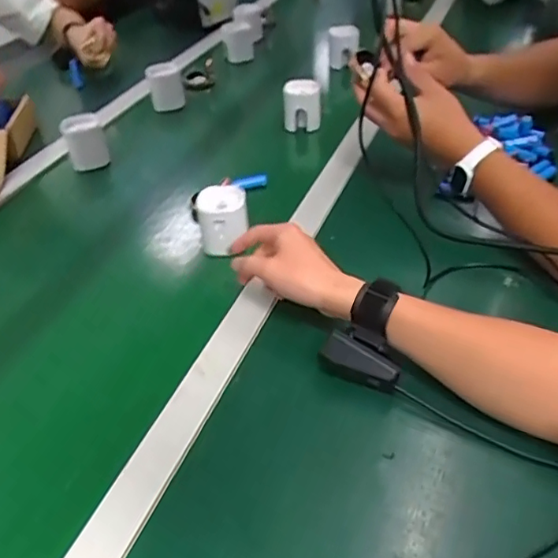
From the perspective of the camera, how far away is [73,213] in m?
0.945

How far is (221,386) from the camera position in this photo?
20.83 inches

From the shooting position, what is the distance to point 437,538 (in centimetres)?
41.2

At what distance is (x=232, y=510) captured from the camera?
442 mm

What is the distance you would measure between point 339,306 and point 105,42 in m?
0.893

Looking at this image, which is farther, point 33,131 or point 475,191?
point 33,131

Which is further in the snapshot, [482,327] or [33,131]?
[33,131]

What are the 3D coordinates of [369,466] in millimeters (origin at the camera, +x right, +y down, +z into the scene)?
(72, 150, 459)

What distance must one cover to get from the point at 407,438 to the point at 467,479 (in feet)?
0.187

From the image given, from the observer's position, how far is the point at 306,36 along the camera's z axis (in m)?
2.252

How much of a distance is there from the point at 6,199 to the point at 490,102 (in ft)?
2.388

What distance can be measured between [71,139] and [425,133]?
52.4cm

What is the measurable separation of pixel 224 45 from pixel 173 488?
3.336ft

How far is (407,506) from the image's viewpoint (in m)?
0.434

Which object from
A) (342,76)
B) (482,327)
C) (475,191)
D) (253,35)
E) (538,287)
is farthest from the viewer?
(253,35)

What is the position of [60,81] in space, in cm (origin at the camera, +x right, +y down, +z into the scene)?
(-51.1, -46.1, 133.8)

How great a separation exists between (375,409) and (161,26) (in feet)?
4.200

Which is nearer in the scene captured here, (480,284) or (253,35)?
(480,284)

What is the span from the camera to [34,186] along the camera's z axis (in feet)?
2.980

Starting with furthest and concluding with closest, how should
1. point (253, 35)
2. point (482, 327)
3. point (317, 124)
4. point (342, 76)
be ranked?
point (253, 35) → point (342, 76) → point (317, 124) → point (482, 327)

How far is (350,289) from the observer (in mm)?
515

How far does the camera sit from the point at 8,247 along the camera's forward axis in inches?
37.19

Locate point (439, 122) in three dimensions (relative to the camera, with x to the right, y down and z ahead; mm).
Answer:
(194, -189, 693)
